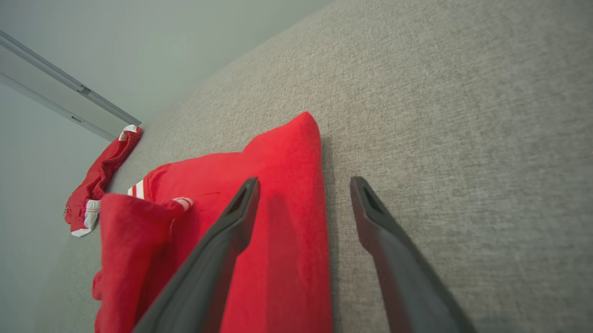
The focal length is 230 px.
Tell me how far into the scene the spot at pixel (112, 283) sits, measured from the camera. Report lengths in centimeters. 12.7cm
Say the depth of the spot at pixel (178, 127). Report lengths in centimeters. 30.6cm
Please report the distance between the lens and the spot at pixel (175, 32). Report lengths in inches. 23.1in
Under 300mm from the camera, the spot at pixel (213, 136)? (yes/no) yes
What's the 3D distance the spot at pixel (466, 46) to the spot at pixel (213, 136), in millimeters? 210mm
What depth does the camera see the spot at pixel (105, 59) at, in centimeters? 66.7cm
